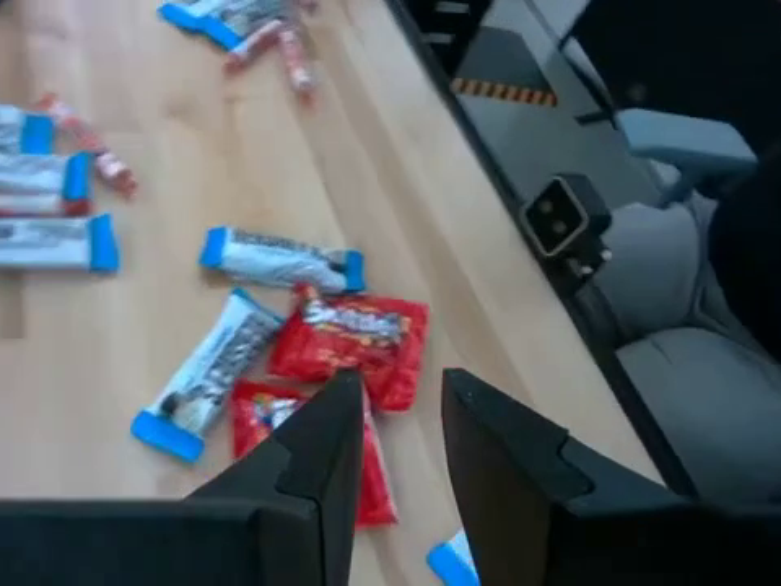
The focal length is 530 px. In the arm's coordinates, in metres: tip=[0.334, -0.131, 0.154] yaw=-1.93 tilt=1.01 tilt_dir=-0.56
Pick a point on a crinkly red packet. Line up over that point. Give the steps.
Crinkly red packet: pixel (360, 332)
Where the gripper would land: (276, 542)
Error right in the picture ≈ 0.034 m
Error up in the picture ≈ 0.103 m
Picture right, in the arm's axes = (cos(yaw), sin(yaw)) = (cos(-1.93), sin(-1.93)) = (-0.352, -0.936)
Picture up, in the arm's axes = (-sin(yaw), cos(yaw)) = (0.936, -0.352)
Move = error right × picture right + error up × picture up = 0.034 × (-0.352, -0.936) + 0.103 × (0.936, -0.352) = (0.084, -0.068) m
Goal = tip + move = (0.334, -0.131) + (0.084, -0.068) = (0.418, -0.199) m
Distance to move = √(0.084² + (-0.068)²) = 0.108 m
Already lined up (within 0.02 m)? 0.108 ≥ 0.02, so no
